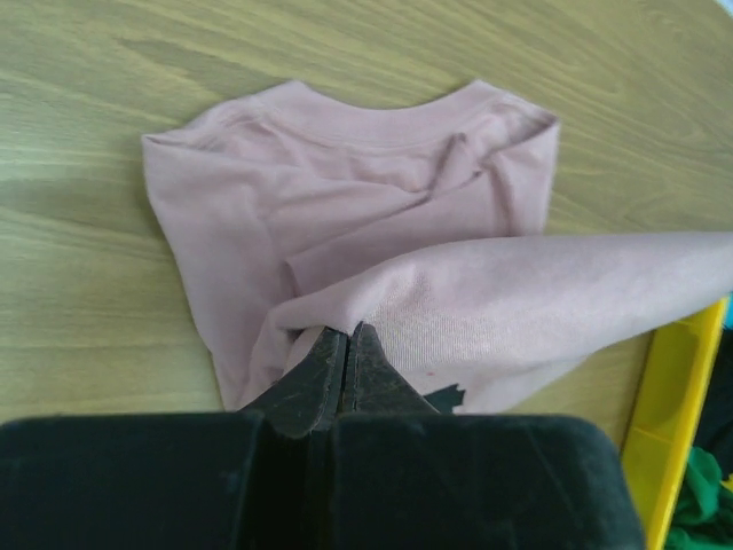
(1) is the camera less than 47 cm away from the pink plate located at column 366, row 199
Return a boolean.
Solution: not visible
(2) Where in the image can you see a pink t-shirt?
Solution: column 378, row 218
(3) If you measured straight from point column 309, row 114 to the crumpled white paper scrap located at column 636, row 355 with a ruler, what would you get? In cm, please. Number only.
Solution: not in the image
